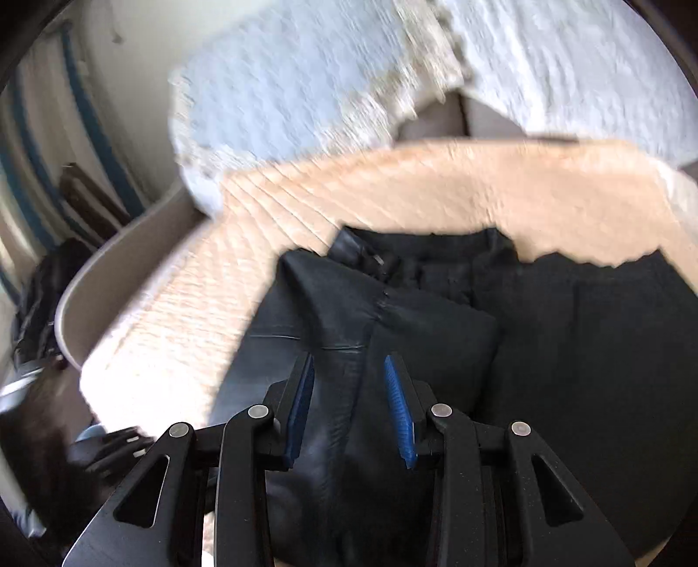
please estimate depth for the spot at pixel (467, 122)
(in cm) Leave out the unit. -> 39.3
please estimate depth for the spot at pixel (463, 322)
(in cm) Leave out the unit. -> 15.3
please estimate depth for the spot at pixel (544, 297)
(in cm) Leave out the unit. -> 16.2
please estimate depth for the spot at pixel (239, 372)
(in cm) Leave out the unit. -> 17.7
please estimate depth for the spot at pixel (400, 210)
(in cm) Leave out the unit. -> 34.6
